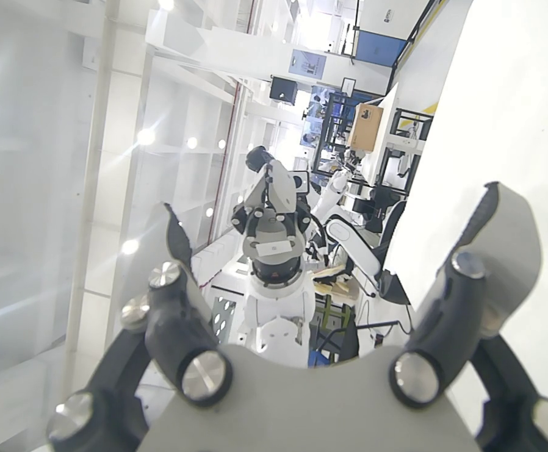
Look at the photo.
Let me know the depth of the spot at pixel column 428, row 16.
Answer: 304.2 cm
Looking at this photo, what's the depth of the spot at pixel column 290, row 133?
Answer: 565.5 cm
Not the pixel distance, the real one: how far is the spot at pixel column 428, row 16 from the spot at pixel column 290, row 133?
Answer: 319.5 cm
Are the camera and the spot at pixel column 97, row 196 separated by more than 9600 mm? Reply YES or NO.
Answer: NO
